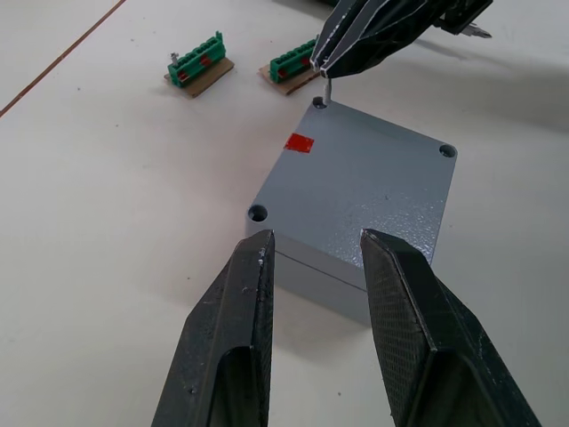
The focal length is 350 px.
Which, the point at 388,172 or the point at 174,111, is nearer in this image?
the point at 388,172

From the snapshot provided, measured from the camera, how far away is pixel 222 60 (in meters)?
0.25

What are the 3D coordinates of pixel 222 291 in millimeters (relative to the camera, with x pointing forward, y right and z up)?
(70, -13, -16)

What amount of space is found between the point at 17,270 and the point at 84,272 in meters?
0.03

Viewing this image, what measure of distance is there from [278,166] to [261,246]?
0.232ft

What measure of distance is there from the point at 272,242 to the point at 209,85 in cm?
19.1

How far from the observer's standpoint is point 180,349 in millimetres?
60

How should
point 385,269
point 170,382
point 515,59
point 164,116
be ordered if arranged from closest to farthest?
1. point 170,382
2. point 385,269
3. point 164,116
4. point 515,59

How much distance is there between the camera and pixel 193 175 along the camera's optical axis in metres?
0.21

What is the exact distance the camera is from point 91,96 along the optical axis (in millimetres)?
237

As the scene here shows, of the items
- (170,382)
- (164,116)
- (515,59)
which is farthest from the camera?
(515,59)

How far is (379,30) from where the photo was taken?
132mm

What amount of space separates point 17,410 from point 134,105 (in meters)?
0.18

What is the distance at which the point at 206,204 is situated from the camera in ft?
0.66

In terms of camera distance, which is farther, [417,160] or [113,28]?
[113,28]

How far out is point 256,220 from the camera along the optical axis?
0.14 meters

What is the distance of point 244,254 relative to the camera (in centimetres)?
7.7

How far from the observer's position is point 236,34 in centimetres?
28.0

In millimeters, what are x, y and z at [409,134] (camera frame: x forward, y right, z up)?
(160, 56, 36)

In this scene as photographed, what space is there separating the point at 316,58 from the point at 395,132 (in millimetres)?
49

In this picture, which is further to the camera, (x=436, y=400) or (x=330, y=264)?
(x=330, y=264)

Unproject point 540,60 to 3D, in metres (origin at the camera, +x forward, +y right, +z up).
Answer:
(0.292, 0.214, 0.129)

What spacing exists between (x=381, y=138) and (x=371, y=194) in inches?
1.22
